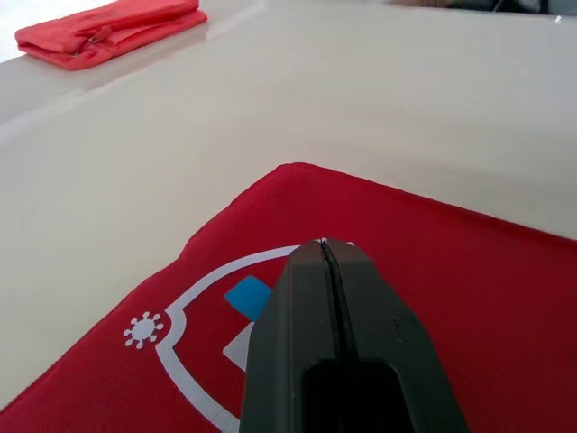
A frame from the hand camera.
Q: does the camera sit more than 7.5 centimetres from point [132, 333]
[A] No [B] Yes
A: [B] Yes
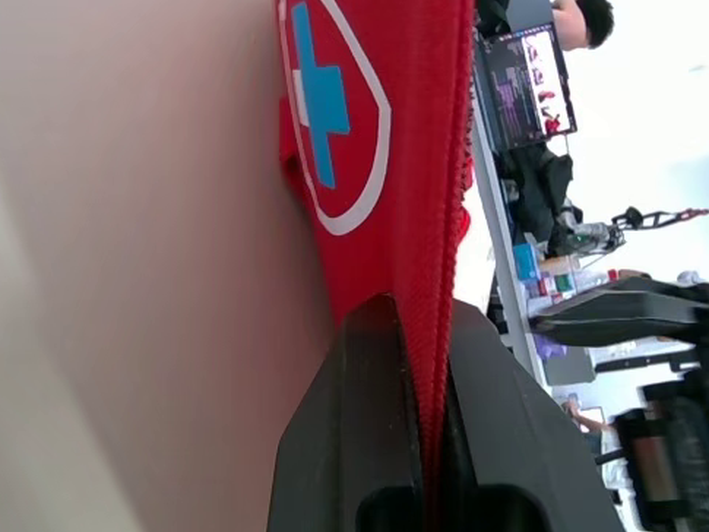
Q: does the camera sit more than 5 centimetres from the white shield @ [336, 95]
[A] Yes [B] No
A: [A] Yes
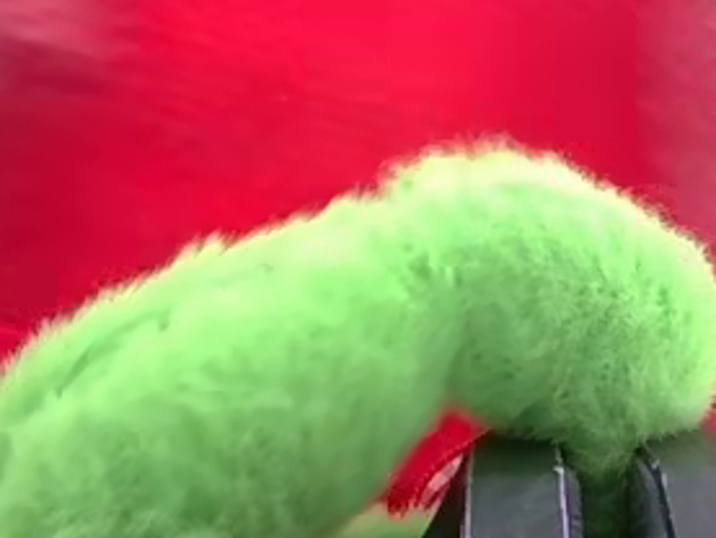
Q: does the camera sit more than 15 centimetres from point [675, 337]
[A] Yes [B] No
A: [B] No
